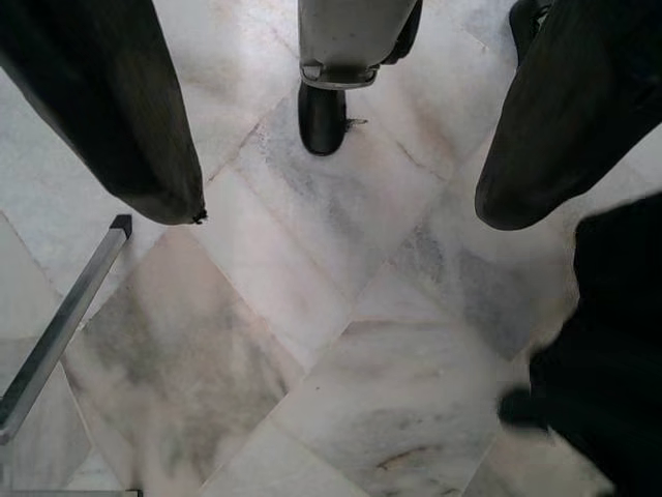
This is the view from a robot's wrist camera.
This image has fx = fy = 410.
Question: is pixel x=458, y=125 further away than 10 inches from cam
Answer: Yep.

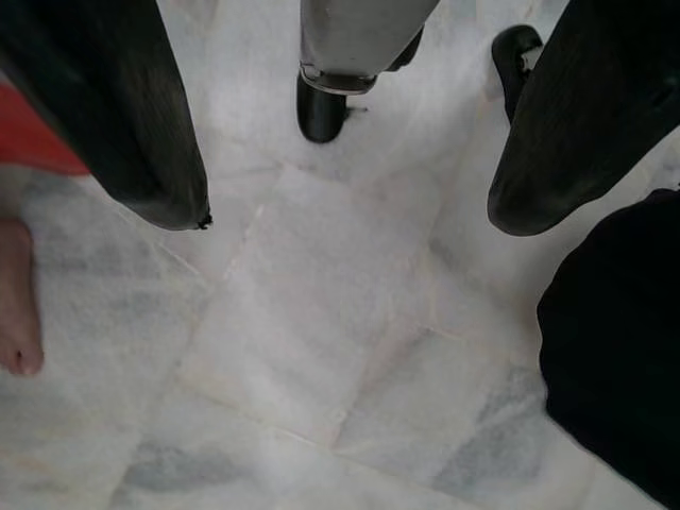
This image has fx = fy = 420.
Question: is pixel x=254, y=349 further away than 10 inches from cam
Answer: Yep.

